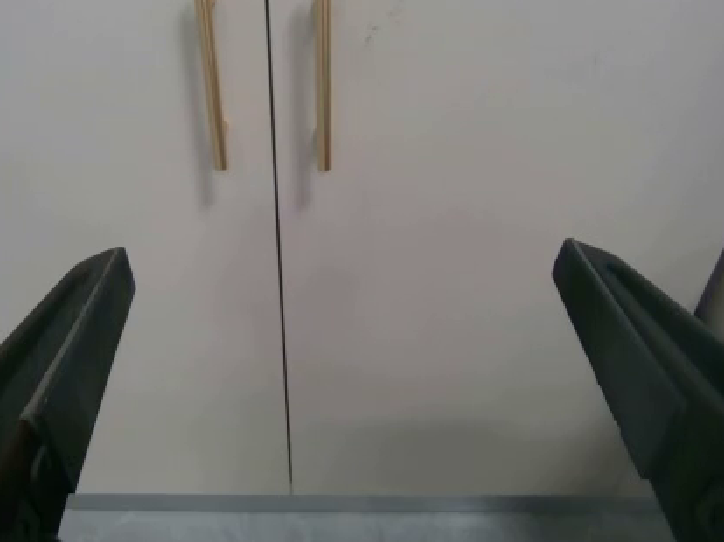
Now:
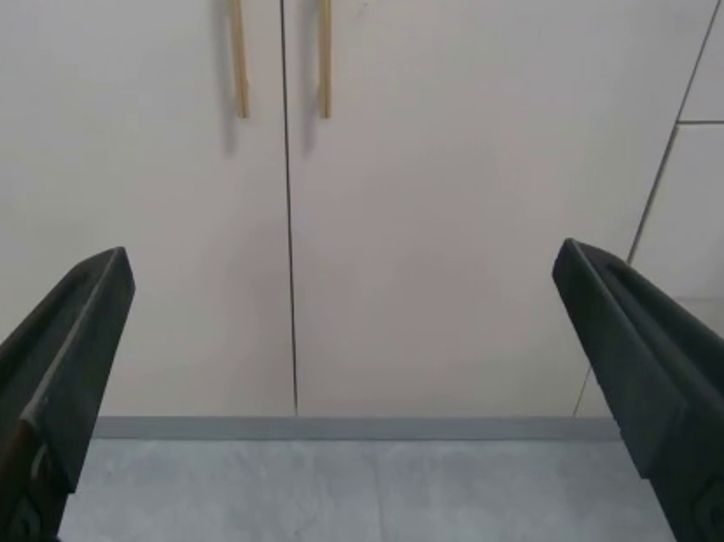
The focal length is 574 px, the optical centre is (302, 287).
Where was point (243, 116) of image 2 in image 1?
[222, 167]
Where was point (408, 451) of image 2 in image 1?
[419, 525]
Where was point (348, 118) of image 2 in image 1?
[353, 166]
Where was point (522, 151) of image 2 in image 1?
[567, 205]
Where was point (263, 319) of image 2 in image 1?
[250, 391]
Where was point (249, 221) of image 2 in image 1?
[231, 284]
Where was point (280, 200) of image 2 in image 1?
[269, 261]
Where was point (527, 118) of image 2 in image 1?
[575, 166]
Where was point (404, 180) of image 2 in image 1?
[421, 239]
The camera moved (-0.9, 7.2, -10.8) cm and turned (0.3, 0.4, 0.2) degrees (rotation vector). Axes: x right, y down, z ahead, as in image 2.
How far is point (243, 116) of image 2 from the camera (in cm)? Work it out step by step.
Same point in image 1: (222, 167)
Lens distortion: small
Without the rotation = (222, 167) rotated by (-0.3, -0.4, -0.2) degrees = (218, 170)
Shift in y = 170 − 116 = 54 px
Pixels from centre = 170 − 287 = -117 px
Depth = (focal length × move down − pixels from centre × move ahead) ÷ shift = (574 × 7.2 − (-117) × (-10.8)) ÷ 54 = (4132.8 − 1263.6) ÷ 54 = 2869.2 ÷ 54 = 53.1 cm
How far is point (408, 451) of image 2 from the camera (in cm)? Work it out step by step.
Same point in image 1: (419, 525)
Lens distortion: small
Without the rotation = (419, 525) rotated by (-0.3, -0.4, -0.2) degrees = (416, 528)
Shift in y = 528 − 451 = 77 px
Pixels from centre = 528 − 287 = 241 px
Depth = (focal length × move down − pixels from centre × move ahead) ÷ shift = (574 × 7.2 − 241 × (-10.8)) ÷ 77 = (4132.8 − (-2602.8)) ÷ 77 = 6735.6 ÷ 77 = 87.5 cm
